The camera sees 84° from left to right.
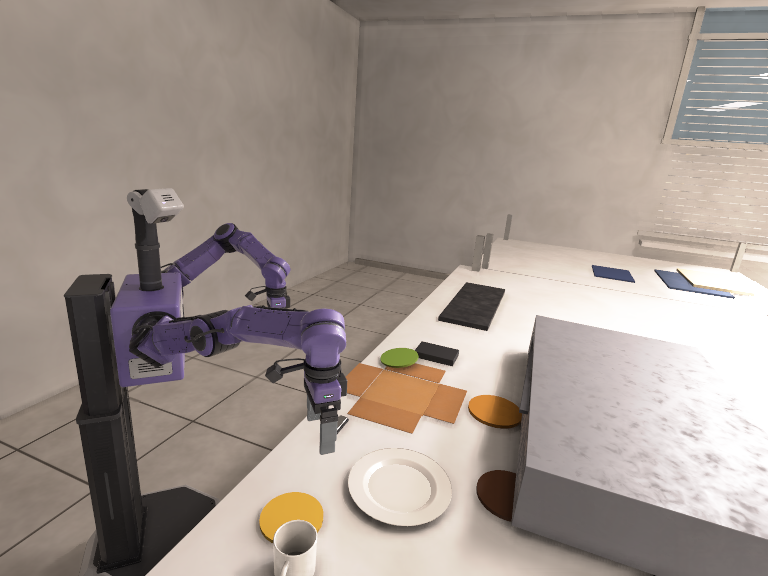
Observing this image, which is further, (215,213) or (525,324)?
(215,213)

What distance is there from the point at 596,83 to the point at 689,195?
159.2 cm

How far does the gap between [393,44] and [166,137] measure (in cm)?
345.5

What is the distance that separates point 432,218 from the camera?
5827mm

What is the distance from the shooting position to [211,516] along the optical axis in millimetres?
1034

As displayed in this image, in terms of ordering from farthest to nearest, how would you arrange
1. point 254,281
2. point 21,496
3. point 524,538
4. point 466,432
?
1. point 254,281
2. point 21,496
3. point 466,432
4. point 524,538

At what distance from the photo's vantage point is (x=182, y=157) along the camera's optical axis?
10.948 ft

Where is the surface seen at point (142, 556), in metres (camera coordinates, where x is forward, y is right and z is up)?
(1.492, -0.838, -0.932)

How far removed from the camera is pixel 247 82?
3843 mm

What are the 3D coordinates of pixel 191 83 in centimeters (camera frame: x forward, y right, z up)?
(329.0, -147.3, 156.5)

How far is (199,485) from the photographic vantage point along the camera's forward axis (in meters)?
2.135

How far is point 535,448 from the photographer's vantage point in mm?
1068

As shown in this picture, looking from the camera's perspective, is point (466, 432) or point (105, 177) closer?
point (466, 432)

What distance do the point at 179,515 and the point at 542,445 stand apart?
1.410m

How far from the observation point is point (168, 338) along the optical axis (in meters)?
1.039

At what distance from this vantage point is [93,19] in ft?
8.397

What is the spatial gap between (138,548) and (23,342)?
1730mm

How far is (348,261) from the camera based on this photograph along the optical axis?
21.268 feet

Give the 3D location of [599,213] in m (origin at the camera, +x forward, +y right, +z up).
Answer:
(5.061, 2.537, 0.877)

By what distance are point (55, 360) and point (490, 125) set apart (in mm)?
4881

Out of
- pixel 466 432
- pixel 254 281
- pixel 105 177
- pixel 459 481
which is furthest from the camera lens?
pixel 254 281

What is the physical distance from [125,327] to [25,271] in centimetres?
187.6
